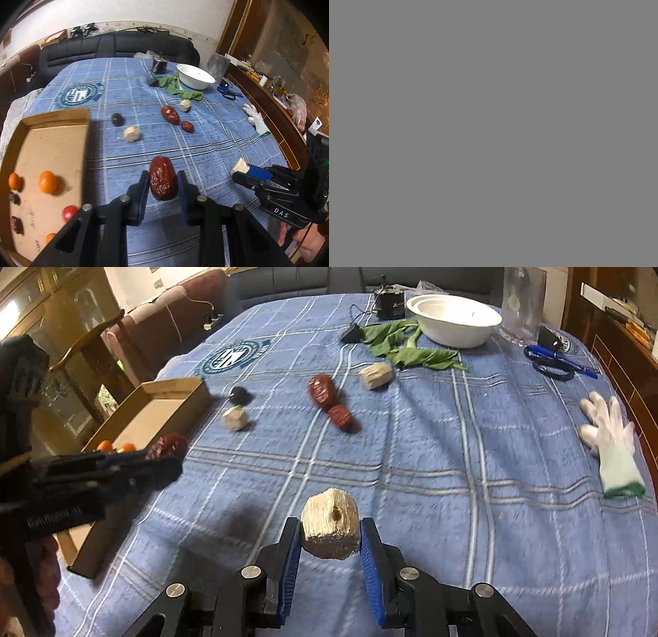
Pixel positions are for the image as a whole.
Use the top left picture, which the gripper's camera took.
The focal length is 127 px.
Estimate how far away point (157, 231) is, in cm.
14.0
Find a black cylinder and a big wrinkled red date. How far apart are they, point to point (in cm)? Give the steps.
Black cylinder: pixel (159, 65), depth ≈ 40.2 cm
Big wrinkled red date: pixel (163, 178), depth ≈ 10.4 cm
Difference across the image ≈ 30.8 cm
Depth difference = 40.2 − 10.4 = 29.8 cm
Straight-line distance = √(difference across the image² + depth difference²) = √(30.8² + 29.8²) = 42.9 cm
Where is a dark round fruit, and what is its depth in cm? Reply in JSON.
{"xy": [118, 119], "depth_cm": 23.0}
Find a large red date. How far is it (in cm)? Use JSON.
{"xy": [170, 114], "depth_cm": 26.2}
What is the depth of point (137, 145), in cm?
22.2
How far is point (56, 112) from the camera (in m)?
0.178
